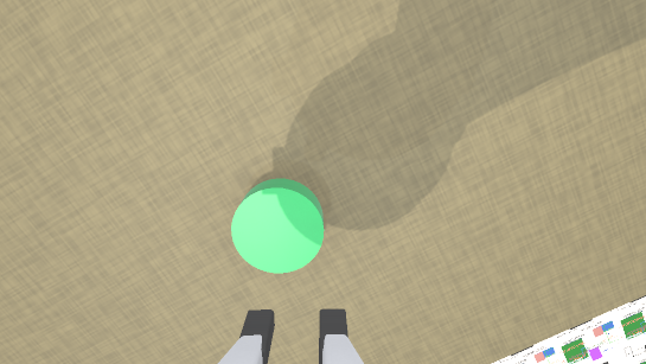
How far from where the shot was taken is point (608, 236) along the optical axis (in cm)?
21.7

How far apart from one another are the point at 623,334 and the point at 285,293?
1.478 m

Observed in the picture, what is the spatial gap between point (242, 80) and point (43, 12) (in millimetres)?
100

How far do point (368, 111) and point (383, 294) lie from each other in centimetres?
11.4

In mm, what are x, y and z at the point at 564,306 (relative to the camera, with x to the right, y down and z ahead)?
(156, 81, 229)

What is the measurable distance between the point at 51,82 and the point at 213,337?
171 millimetres

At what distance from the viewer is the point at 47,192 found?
0.204 meters

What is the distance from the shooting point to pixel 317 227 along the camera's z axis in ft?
0.627

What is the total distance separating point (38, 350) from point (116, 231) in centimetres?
10.1

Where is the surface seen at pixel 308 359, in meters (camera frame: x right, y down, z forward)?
(-0.009, 0.118, 0.237)

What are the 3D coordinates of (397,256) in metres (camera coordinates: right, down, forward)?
(0.046, 0.046, 0.218)

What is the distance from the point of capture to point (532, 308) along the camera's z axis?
0.753 ft

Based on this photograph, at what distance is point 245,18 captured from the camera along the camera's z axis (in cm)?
18.2

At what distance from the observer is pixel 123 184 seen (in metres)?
0.203

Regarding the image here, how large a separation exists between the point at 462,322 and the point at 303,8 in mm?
210

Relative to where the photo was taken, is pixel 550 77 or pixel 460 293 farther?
pixel 460 293

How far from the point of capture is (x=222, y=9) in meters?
0.181

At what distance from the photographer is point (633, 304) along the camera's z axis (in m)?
1.154

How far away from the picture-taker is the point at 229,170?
202mm
